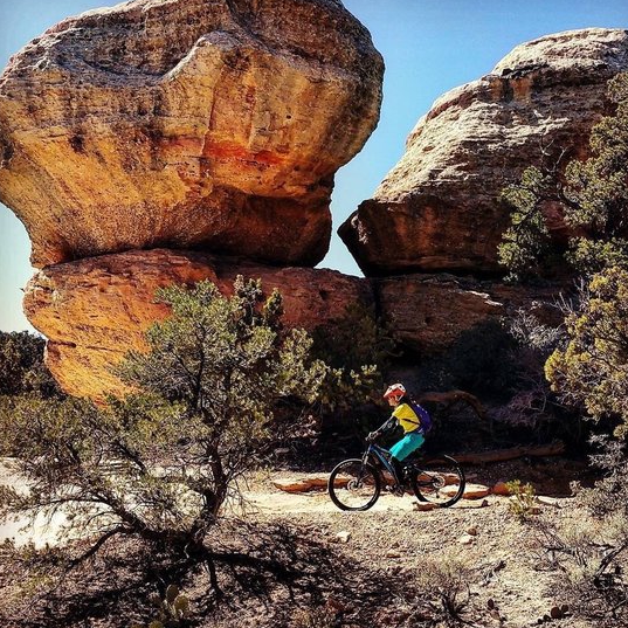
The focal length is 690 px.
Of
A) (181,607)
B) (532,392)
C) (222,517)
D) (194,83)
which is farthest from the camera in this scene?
(194,83)

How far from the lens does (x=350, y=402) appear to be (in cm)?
1475

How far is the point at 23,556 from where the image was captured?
8391mm

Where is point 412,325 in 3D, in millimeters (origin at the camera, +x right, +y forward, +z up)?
(2559, 17951, -306)

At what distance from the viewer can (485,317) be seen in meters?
17.0

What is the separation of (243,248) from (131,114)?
4576 millimetres

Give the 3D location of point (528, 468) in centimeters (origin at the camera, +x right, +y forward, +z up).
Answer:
(397, 1270, -286)

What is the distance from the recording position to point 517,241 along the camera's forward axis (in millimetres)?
17232

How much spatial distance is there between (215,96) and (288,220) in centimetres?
446

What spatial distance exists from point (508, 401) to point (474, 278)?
4355 mm

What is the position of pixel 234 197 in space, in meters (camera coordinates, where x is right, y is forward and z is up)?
(-2.09, 18.28, 3.07)

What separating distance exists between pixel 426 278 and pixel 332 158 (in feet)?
13.3

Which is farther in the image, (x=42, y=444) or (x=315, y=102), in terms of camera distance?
(x=315, y=102)

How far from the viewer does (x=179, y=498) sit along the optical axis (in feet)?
31.4

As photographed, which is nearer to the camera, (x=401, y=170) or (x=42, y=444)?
(x=42, y=444)

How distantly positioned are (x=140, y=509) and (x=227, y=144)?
10130mm

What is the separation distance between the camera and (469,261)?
1868 centimetres

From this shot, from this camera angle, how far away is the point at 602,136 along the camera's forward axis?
1466cm

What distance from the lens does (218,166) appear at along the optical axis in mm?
17110

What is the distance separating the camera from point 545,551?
28.3ft

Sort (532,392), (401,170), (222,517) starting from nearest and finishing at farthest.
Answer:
(222,517), (532,392), (401,170)

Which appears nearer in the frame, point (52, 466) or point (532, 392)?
point (52, 466)

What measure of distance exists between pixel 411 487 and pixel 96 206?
11.2 meters
